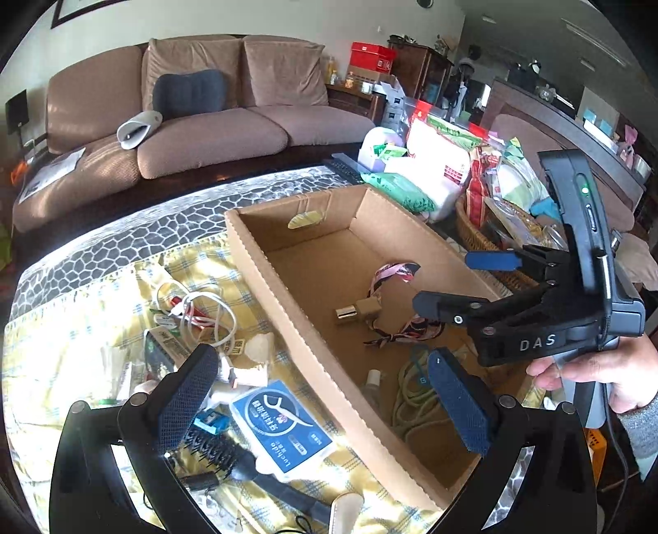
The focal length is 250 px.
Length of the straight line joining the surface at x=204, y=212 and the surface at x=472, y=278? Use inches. 18.0 in.
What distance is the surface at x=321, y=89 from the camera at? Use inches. 53.9 in.
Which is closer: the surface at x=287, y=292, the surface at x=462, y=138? The surface at x=287, y=292.
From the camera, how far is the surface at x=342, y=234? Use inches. 17.1 in.
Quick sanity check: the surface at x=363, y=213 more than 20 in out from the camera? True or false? False.
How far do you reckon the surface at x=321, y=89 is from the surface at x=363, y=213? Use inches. 58.3 in.
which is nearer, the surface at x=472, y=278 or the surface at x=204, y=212 The surface at x=472, y=278.
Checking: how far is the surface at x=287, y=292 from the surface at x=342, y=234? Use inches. 9.5 in.
